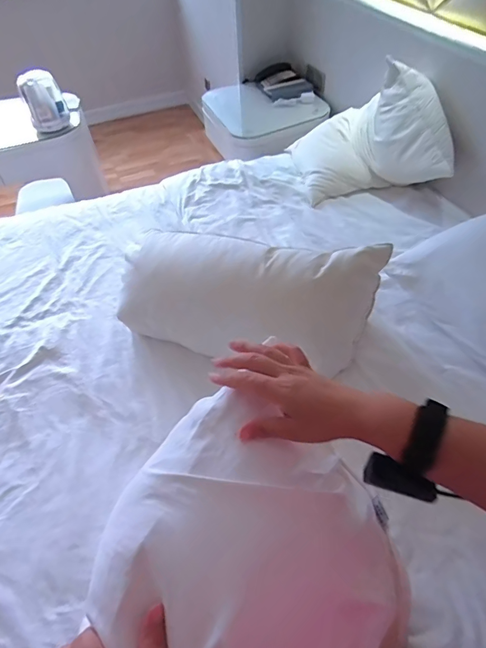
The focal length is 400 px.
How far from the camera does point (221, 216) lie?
1.510 metres

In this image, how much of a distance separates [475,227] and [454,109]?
1.705 ft

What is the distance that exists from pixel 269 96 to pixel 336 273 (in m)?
1.530

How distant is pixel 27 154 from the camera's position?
2.027 m

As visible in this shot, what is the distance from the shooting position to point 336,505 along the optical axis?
0.408 metres

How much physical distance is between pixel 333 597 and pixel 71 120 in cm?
233.1

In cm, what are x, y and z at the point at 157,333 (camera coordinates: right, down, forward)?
(-23.1, 2.6, 107.5)

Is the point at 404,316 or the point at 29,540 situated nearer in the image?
the point at 29,540

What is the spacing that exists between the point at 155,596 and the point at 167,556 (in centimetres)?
3.2

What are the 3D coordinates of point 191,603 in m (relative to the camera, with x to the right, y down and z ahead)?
(-0.046, 0.250, 0.357)

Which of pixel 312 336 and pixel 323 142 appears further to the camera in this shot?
pixel 323 142

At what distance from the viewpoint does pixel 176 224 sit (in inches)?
59.10

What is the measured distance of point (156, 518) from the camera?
15.18 inches

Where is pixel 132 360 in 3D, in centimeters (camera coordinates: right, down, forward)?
(-30.8, 10.1, 111.9)

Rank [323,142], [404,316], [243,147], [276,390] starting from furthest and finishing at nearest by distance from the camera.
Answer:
[243,147], [323,142], [404,316], [276,390]

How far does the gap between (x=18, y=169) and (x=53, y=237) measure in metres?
0.869

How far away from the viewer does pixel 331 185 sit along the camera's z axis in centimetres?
160.2

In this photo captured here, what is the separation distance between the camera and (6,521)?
85.6 cm

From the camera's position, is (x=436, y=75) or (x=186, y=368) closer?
(x=186, y=368)

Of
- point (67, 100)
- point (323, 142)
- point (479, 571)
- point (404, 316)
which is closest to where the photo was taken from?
point (479, 571)

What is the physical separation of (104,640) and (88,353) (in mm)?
885

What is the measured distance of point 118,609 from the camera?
0.344 meters

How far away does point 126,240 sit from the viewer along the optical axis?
1430 mm
